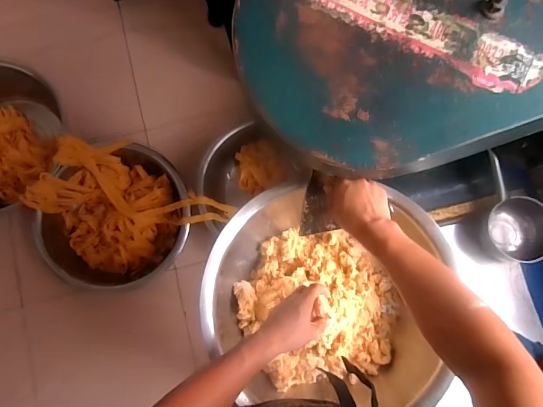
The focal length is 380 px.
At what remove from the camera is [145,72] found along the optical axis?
1.632m

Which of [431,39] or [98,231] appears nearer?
[431,39]

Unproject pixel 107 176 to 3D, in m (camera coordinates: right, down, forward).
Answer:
(-0.611, -0.100, 1.430)

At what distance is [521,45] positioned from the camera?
1.334 ft

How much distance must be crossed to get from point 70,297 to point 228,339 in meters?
1.161

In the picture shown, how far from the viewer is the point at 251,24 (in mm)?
400

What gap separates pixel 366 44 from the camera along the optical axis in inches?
16.02

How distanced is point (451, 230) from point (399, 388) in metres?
0.490

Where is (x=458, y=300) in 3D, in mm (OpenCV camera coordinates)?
(216, 113, 432)

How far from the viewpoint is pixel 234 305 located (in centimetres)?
73.6

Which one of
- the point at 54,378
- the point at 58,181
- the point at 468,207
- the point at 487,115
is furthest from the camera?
the point at 54,378

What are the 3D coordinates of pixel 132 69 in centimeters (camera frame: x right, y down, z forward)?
(-58.0, -55.9, 160.8)

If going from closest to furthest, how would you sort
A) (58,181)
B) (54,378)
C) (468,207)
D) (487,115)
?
(487,115) < (468,207) < (58,181) < (54,378)

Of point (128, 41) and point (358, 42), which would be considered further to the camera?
point (128, 41)

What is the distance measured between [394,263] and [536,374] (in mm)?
190

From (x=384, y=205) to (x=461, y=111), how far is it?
20.6 cm

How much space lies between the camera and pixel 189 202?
1.380 meters

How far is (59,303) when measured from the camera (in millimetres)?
1555

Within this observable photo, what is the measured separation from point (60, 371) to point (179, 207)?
3.015ft

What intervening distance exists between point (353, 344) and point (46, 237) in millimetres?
1162

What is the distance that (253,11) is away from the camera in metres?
0.402

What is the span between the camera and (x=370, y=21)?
1.351 ft

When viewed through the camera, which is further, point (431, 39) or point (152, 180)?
point (152, 180)
